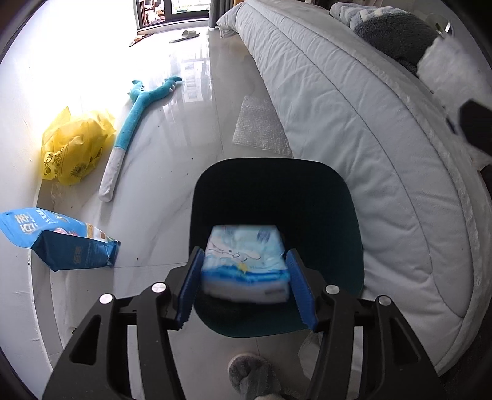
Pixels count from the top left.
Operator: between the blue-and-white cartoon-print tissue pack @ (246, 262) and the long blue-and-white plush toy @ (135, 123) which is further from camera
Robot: long blue-and-white plush toy
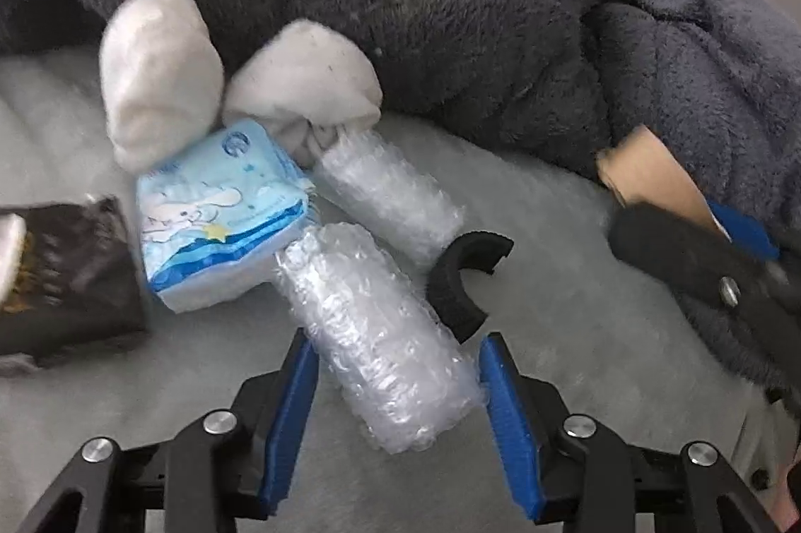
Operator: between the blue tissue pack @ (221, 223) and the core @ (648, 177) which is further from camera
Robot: blue tissue pack
